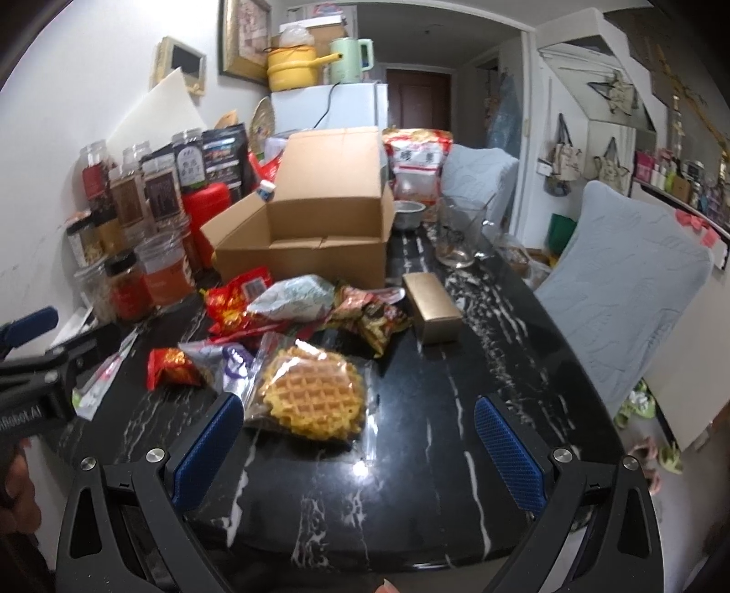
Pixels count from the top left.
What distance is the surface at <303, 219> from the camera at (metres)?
0.548m
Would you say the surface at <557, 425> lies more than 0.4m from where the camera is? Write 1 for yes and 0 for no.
0
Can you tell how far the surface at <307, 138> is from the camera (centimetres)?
59.7cm
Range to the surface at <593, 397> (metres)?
0.225m
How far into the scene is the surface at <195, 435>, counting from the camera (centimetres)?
7.4cm
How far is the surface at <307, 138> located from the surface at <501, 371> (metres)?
0.655m
